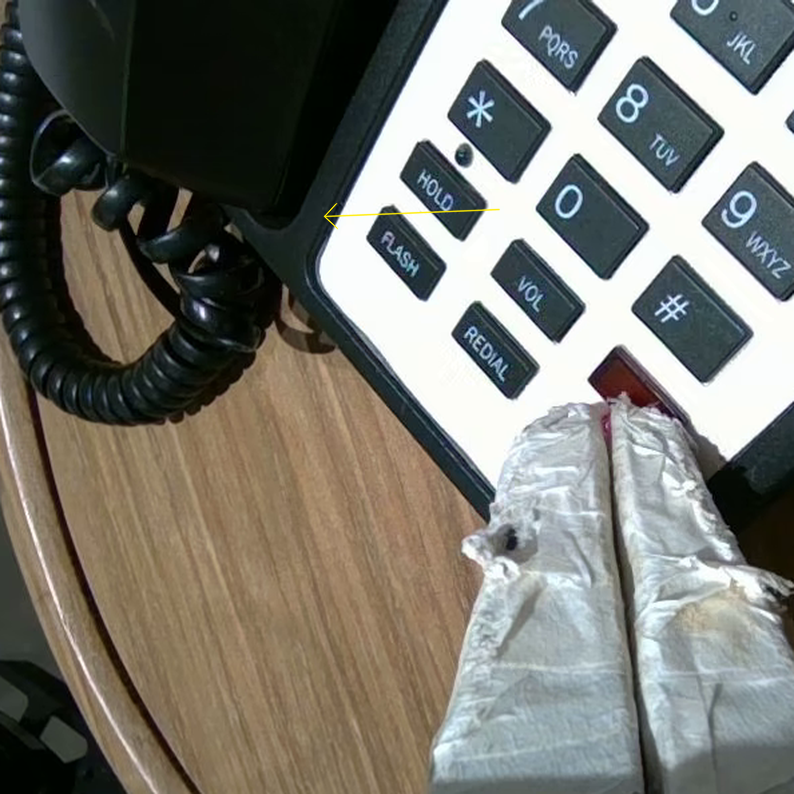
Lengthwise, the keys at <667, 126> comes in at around 1.5 cm.
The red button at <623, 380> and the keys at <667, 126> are 3.4 cm apart.
